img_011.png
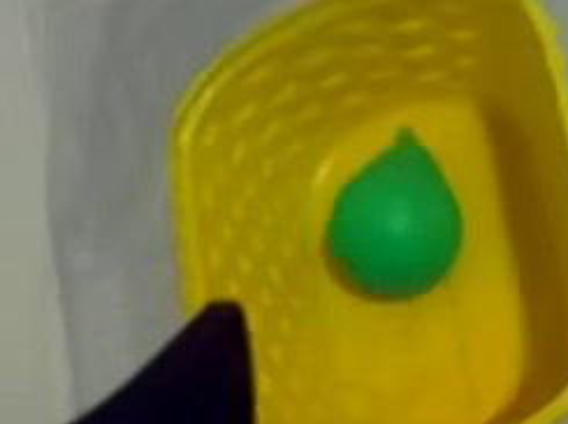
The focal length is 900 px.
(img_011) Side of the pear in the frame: right.
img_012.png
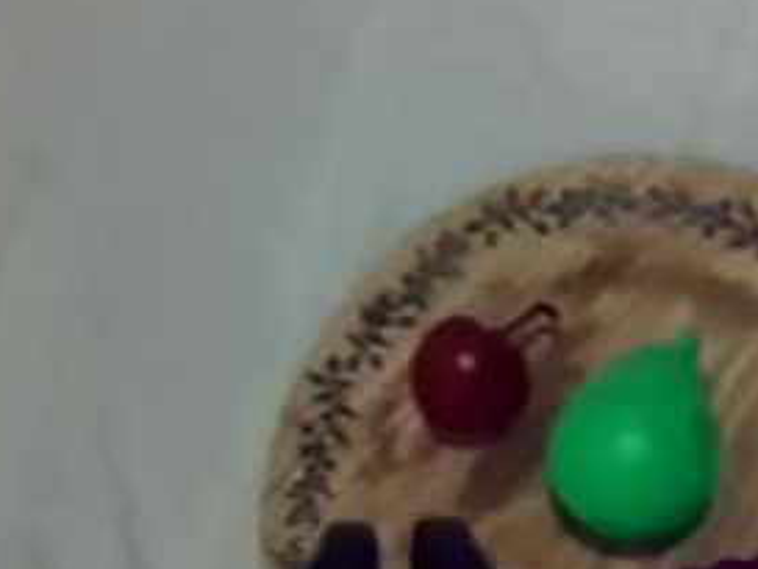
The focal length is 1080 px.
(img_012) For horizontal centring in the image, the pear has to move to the left.
